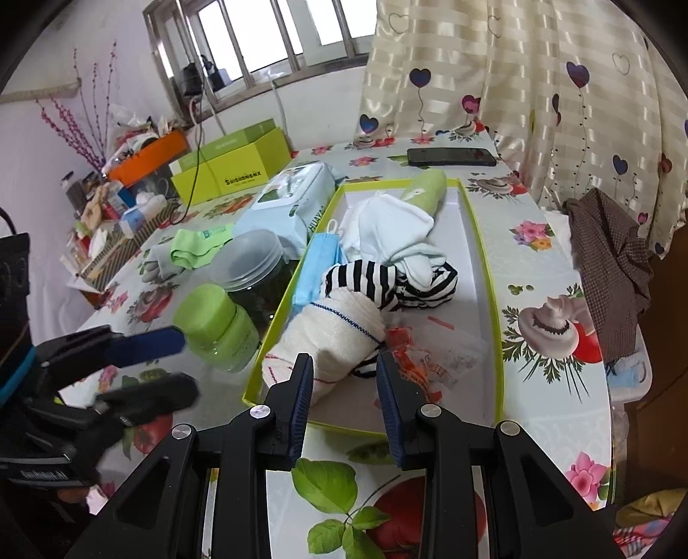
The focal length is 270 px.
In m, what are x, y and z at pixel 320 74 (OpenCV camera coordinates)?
(-0.054, -0.508, 0.461)

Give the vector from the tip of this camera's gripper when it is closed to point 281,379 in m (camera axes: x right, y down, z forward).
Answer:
(-0.036, 0.013, 0.013)

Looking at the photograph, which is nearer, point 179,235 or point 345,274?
point 345,274

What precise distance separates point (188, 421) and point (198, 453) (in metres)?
0.16

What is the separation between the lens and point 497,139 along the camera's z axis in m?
0.46

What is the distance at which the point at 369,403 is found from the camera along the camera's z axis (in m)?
0.16

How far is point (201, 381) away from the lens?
0.677ft

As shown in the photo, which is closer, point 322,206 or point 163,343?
point 163,343

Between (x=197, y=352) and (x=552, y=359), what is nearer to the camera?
(x=552, y=359)

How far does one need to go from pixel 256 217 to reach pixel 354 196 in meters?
0.13

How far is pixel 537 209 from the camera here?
0.25 meters

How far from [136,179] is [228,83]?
1.298 feet

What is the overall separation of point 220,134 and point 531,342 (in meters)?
0.85

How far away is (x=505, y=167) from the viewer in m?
0.35

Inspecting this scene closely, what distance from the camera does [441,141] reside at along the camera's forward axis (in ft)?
1.60

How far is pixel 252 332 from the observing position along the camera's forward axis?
0.689ft

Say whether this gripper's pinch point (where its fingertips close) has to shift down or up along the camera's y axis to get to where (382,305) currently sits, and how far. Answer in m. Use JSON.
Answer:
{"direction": "up", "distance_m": 0.028}

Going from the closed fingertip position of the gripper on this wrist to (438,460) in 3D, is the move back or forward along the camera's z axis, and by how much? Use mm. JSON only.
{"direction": "back", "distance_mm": 72}

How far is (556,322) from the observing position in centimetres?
16.2

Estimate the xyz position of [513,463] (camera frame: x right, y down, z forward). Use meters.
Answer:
(0.047, 0.047, 0.050)

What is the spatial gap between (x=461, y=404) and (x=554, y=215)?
1.736ft

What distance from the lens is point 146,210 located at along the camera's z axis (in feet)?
1.80

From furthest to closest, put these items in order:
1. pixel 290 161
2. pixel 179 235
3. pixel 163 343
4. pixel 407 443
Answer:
pixel 290 161 → pixel 179 235 → pixel 163 343 → pixel 407 443

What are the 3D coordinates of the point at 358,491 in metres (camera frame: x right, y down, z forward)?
(0.009, 0.119, 0.126)

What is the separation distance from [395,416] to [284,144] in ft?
2.14

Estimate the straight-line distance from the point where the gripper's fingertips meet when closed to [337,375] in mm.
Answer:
21

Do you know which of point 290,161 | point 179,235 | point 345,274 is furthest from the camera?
point 290,161
